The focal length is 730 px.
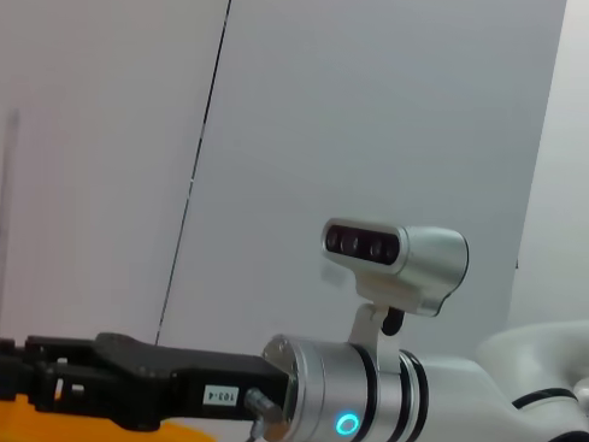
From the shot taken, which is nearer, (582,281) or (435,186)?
(435,186)

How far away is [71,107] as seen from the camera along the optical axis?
2.182 ft

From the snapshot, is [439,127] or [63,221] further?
[439,127]

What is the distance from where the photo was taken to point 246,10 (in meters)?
0.931

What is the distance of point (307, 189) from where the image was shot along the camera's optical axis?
88.5 centimetres

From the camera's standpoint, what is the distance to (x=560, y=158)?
2322 millimetres

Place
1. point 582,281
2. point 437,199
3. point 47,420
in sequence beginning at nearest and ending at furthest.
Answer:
point 47,420 < point 437,199 < point 582,281

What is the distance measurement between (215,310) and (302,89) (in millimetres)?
289

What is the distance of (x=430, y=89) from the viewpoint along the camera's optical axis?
877 mm

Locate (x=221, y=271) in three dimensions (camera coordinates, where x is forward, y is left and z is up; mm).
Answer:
(888, 89, -61)

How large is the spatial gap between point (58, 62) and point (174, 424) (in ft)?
1.059

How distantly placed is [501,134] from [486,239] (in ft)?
0.408

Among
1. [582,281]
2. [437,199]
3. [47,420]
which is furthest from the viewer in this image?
[582,281]

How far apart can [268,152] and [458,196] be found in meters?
0.235

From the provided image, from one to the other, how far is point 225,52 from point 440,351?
0.449 meters

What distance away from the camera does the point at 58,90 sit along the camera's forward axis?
25.36 inches

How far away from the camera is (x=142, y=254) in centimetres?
84.2

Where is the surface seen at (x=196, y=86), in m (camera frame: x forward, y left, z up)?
(0.907, 0.119, 0.165)

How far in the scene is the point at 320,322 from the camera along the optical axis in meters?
0.856

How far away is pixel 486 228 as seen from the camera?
839 millimetres

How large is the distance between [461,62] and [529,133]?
116 mm

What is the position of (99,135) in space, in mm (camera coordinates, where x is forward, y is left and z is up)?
(716, 187, 82)

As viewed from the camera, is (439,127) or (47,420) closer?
(47,420)
